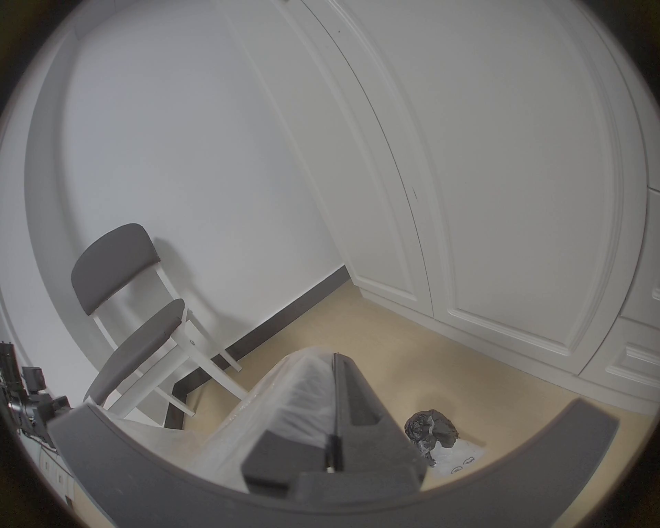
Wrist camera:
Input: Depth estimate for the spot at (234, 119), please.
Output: I'd estimate 603 mm.
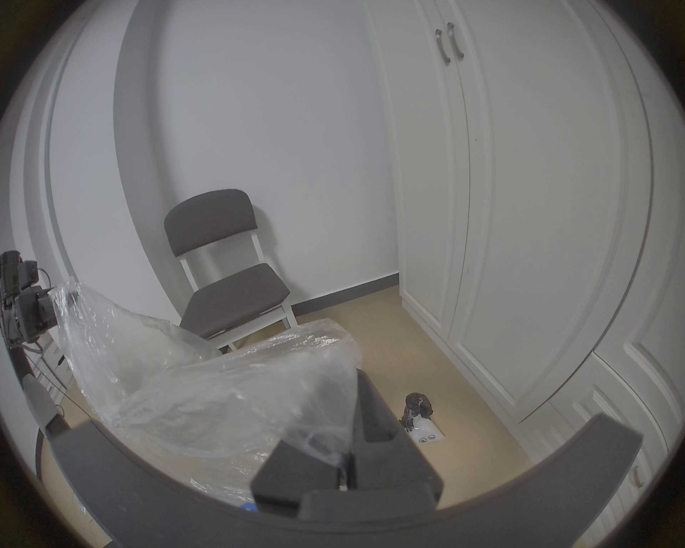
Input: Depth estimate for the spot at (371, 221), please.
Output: I'd estimate 999 mm.
